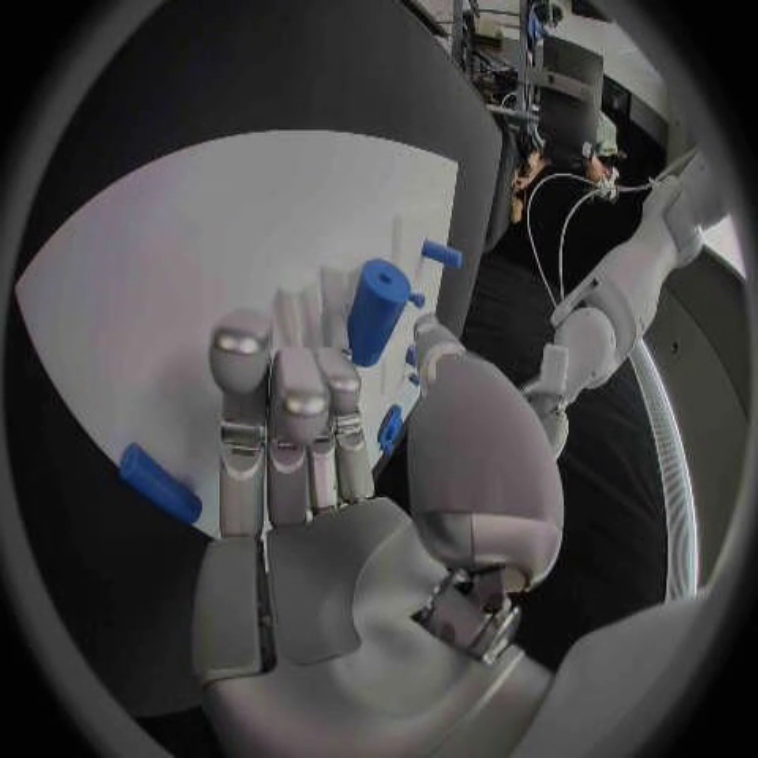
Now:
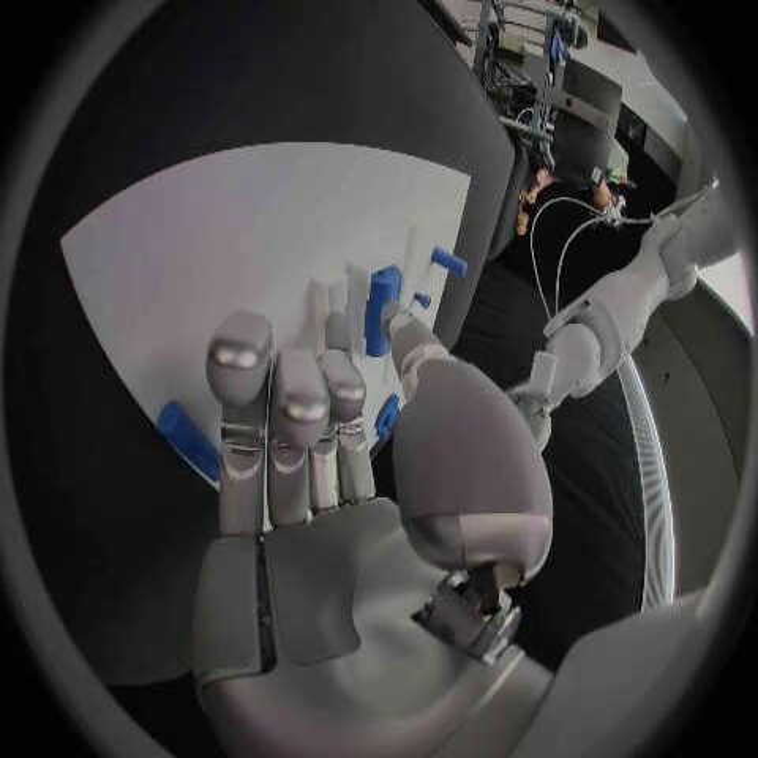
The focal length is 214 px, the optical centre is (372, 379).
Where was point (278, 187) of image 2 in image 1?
[226, 191]
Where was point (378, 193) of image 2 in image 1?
[351, 184]
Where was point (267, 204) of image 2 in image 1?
[215, 213]
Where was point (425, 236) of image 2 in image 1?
[413, 228]
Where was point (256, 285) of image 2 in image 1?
[213, 306]
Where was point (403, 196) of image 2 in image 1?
[382, 185]
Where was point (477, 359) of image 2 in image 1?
[482, 354]
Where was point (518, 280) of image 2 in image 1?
[518, 268]
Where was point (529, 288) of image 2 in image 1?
[530, 275]
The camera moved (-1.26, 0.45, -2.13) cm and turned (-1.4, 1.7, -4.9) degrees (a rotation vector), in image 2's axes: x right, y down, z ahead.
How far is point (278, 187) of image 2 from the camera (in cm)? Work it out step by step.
Match in image 1: (226, 191)
Lens distortion: too large to triangulate
Depth by eye ≈ 8.4 cm
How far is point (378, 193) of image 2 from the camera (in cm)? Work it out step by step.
Match in image 1: (351, 184)
Lens distortion: too large to triangulate
Depth by eye ≈ 13.6 cm
